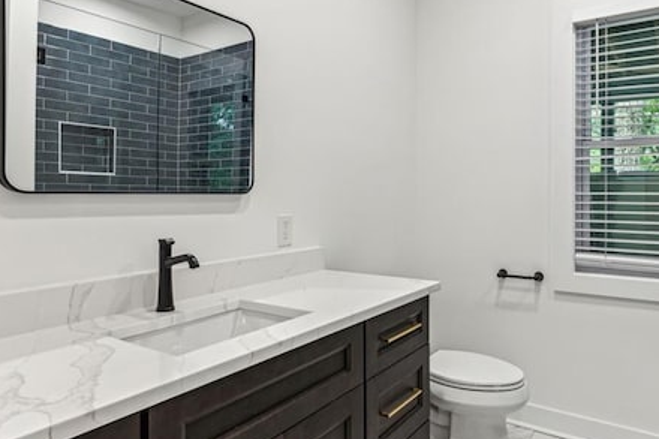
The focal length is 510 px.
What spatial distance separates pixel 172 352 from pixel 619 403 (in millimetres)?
2061

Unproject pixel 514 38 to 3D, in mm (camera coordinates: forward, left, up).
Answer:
(2558, -967, 946)

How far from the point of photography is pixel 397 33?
109 inches

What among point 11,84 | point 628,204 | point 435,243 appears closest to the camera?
point 11,84

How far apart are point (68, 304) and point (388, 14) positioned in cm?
211

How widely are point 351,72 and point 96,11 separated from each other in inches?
49.0

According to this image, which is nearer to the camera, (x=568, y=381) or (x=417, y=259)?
(x=568, y=381)

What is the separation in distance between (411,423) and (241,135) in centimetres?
116

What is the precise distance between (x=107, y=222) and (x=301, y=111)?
0.94m

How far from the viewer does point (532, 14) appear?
250 centimetres

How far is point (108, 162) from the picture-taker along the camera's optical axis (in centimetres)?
145

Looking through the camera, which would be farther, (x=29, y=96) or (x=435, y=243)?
(x=435, y=243)

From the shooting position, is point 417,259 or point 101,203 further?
point 417,259

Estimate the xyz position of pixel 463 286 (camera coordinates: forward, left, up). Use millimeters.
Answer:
(2779, -746, -373)

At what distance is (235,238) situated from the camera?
1839 millimetres

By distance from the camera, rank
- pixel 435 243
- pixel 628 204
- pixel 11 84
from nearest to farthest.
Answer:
pixel 11 84
pixel 628 204
pixel 435 243

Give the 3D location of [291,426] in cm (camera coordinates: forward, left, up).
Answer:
(123, 9, -49)

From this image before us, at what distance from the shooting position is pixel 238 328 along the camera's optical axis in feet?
5.38

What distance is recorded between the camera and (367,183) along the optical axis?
99.8 inches

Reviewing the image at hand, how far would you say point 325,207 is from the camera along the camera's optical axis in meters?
2.26

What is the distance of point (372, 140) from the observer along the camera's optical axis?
2.57m

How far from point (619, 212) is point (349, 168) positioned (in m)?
1.30

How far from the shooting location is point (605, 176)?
7.72 feet
